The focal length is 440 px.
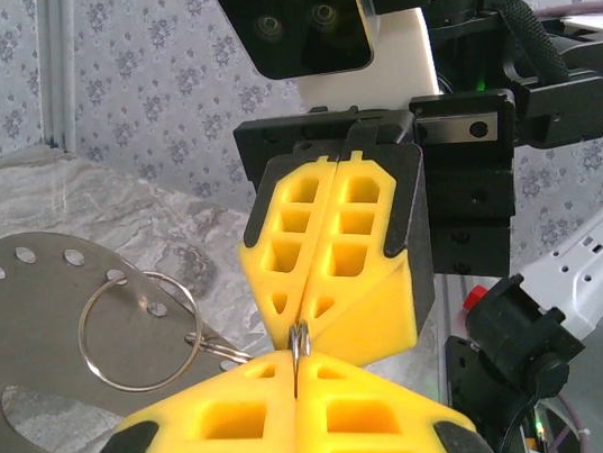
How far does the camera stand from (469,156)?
0.506 ft

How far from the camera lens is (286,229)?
0.445 feet

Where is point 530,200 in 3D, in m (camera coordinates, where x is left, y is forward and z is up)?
(-0.346, 0.673, 0.039)

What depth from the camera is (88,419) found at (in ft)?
1.196

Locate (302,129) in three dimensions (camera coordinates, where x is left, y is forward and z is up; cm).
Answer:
(0.0, 15.8, 3.5)

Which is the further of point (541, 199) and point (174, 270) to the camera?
point (541, 199)

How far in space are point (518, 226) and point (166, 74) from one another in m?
0.626

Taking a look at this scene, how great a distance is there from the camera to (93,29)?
0.730 metres

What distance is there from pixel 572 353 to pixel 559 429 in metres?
0.148

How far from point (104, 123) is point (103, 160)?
7.5cm

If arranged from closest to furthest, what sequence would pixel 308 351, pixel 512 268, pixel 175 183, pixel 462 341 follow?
pixel 308 351
pixel 462 341
pixel 512 268
pixel 175 183

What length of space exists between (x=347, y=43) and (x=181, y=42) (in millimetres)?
656

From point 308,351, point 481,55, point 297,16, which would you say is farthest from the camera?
point 481,55

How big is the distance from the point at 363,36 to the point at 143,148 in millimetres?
753

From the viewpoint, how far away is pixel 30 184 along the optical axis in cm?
64.4

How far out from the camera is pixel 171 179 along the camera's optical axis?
0.825 m

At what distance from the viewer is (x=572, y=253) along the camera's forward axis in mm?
388

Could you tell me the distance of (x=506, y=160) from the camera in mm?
151

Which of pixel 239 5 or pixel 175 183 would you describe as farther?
pixel 175 183

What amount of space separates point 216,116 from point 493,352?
55.8 cm

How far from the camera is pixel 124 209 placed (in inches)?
25.39

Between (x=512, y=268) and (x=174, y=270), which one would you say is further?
(x=512, y=268)

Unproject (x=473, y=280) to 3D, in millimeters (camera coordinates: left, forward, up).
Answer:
(-268, 698, -84)
